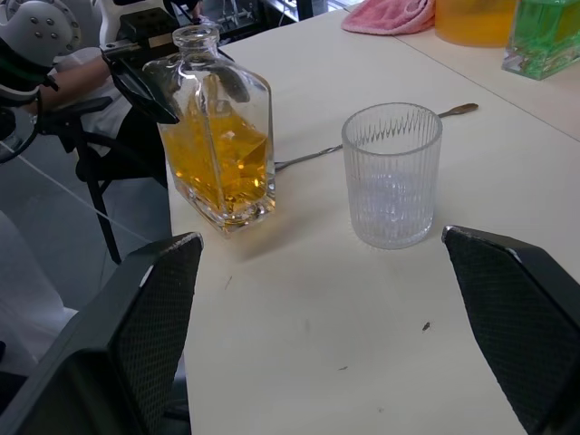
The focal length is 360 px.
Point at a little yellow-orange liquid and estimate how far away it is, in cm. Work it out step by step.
Pixel: (216, 159)
Edge pixels: (182, 119), (263, 196)
Apparent size = sqrt((263 - 182)**2 + (196 - 119)**2) = 112 px
Real size ~ 8.6 cm
Distance = focal length * real size / apparent size = 360 * 8.6 / 112 = 27.6 cm
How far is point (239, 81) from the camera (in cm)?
24.3
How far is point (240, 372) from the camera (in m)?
0.234
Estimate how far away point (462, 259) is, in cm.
9.6
